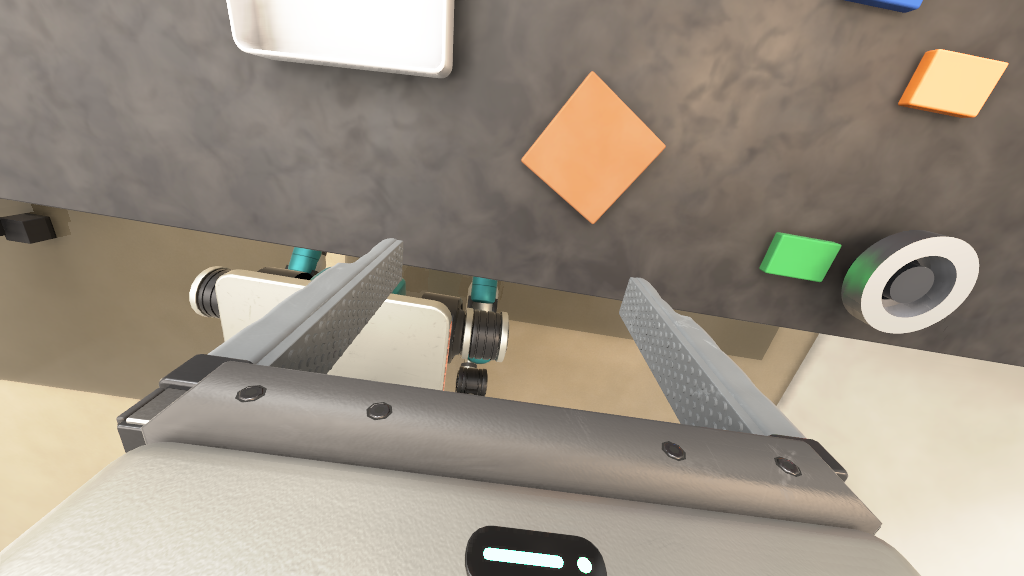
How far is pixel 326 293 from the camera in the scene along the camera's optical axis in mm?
129

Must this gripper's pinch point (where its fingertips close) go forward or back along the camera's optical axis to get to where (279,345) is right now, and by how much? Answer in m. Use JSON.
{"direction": "back", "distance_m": 0.108}

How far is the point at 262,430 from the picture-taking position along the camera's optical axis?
61 millimetres

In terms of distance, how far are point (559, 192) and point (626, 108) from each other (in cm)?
8.8

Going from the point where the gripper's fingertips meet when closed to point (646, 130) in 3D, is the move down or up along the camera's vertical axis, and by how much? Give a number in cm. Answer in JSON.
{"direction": "up", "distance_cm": 13.1}

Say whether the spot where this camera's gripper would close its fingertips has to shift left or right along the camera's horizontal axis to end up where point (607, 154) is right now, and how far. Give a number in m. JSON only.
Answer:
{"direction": "right", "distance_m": 0.083}

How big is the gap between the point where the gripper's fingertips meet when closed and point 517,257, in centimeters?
16.5

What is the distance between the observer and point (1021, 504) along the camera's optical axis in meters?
0.726

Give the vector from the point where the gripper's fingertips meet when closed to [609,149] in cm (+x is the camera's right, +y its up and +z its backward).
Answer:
(8.5, 11.7, -11.2)

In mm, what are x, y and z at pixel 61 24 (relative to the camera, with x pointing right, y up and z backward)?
(-373, 218, -300)

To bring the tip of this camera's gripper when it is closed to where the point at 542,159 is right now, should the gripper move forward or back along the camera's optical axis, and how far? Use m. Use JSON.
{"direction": "forward", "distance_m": 0.117}

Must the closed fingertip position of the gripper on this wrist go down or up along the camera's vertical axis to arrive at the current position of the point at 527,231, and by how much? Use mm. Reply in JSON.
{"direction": "up", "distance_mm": 51}

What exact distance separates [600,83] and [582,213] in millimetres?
108

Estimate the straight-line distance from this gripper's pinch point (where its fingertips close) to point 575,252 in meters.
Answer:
0.174

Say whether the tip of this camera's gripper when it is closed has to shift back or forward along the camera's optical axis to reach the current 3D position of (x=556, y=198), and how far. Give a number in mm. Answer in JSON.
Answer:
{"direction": "forward", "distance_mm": 138}

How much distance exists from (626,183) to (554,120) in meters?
0.086

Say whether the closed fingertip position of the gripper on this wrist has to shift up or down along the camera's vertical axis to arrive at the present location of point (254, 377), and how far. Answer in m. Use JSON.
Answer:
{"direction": "down", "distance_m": 0.024}

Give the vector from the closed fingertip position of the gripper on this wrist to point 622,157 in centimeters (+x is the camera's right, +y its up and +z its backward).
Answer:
(9.7, 11.1, -11.5)

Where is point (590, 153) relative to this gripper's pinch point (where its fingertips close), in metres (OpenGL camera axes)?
(0.068, 0.114, -0.114)

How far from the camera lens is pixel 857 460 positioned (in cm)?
104.5
